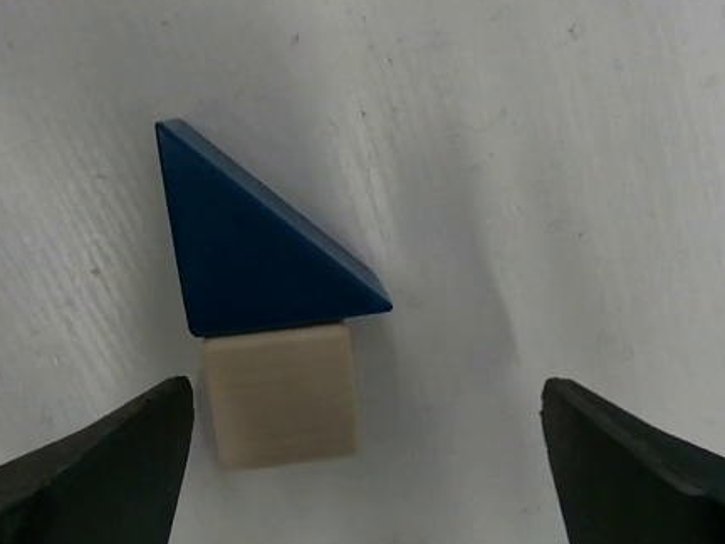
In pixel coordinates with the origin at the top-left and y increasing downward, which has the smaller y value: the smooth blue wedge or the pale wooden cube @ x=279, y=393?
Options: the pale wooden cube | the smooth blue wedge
the smooth blue wedge
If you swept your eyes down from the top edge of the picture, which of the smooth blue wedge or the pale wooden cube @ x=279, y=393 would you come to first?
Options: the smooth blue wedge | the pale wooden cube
the smooth blue wedge
